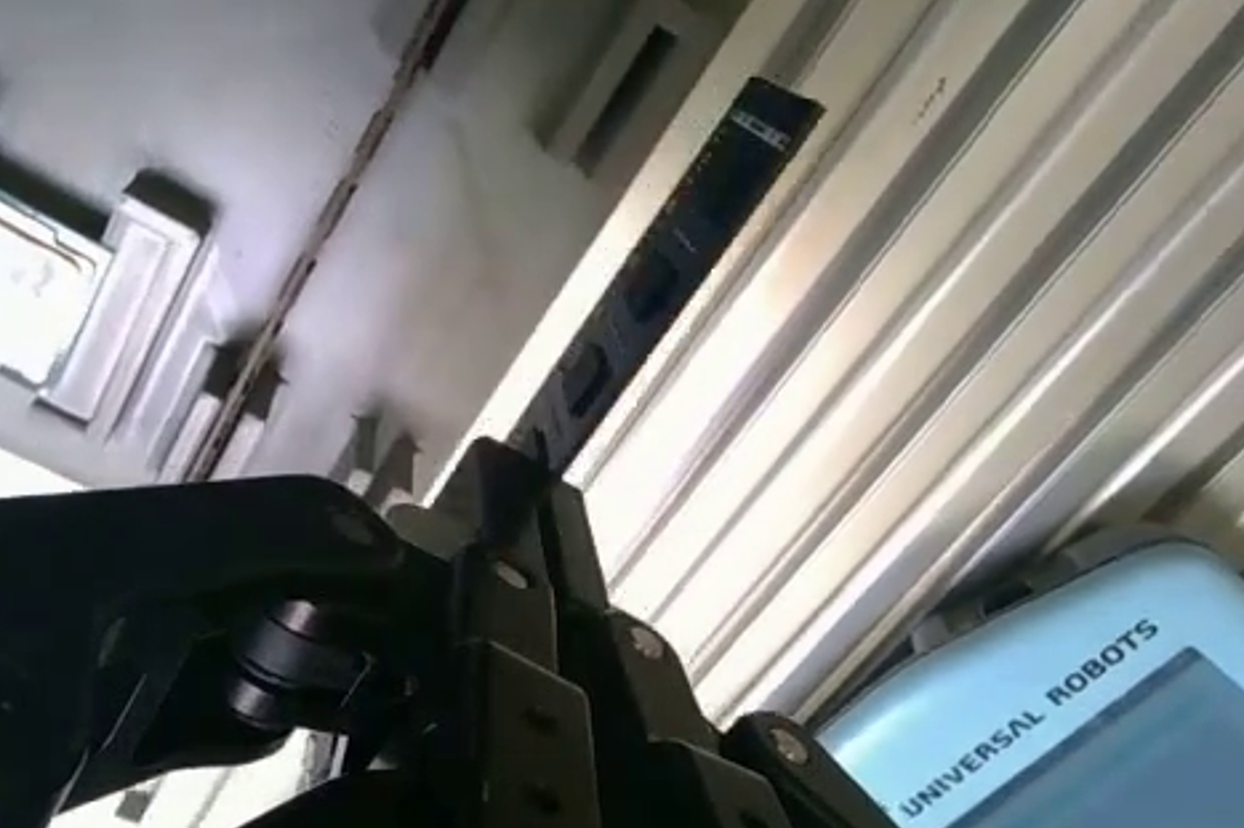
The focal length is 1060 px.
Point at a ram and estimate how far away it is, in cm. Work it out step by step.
Position in the image: (704, 211)
Edges: (531, 453), (789, 92)
Apparent span = √((789 − 531)² + (453 − 92)²) = 444 px
Physical span ≈ 5.9 cm
Depth = focal length × physical span ÷ apparent span = 1060 × 5.9 ÷ 444 = 14.1 cm
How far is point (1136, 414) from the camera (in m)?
0.258
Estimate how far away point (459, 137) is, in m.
0.209
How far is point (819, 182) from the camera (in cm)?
22.6
